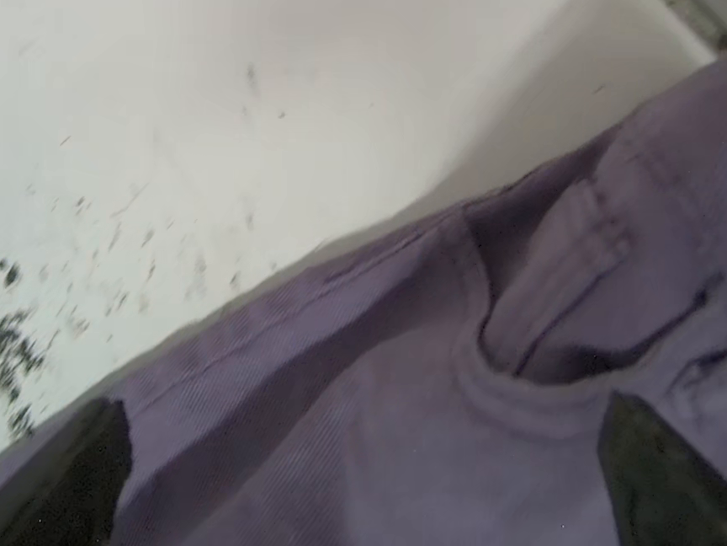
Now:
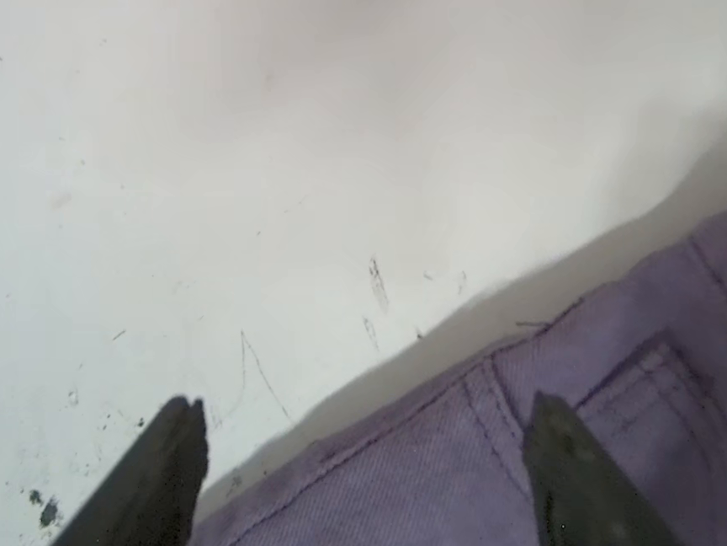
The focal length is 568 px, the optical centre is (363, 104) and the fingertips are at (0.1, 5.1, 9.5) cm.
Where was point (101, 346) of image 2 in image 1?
[52, 151]
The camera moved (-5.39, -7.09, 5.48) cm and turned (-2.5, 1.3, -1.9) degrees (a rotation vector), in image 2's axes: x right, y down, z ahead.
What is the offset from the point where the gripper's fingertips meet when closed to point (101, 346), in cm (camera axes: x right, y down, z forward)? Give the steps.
Same point in image 1: (52, 151)
Lens distortion: small
Without the rotation = (52, 151) rotated by (2.5, -1.3, 1.9) degrees = (35, 116)
Parallax in y = 116 - 346 = -230 px
Pixels from centre = 116 - 104 = 12 px
Depth = (focal length × move down - pixels from centre × move ahead) / parallax = (568 × (-7.09) - 12 × 5.48) / (-230) = (-4027.12 - 65.76) / (-230) = -4092.88 / (-230) = 17.8 cm
Right of the camera ≈ -8.2 cm
Down from the camera ≈ 7.1 cm
From the fingertips = (right, down, depth) - fingertips = (-8.2, 7.1, 17.8) - (0.1, 5.1, 9.5) = (-8.3, 2.0, 8.3) cm
Would the fingertips close on that exact spot? no
